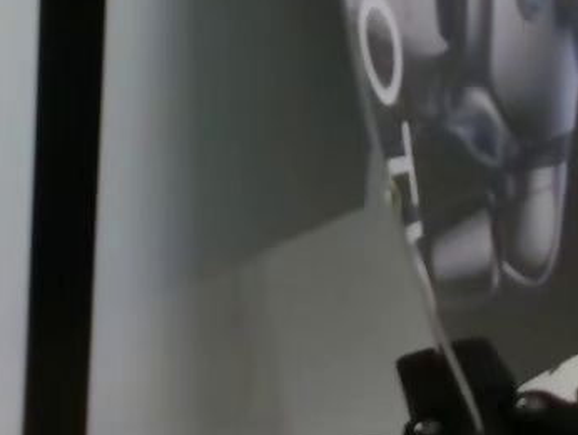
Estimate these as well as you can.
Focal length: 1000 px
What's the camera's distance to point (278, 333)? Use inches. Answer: 9.0
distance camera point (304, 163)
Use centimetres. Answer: 22.7
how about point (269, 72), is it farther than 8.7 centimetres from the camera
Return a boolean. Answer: true
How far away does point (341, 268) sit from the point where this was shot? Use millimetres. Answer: 245
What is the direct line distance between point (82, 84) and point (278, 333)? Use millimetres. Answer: 82
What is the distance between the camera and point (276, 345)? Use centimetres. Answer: 22.8
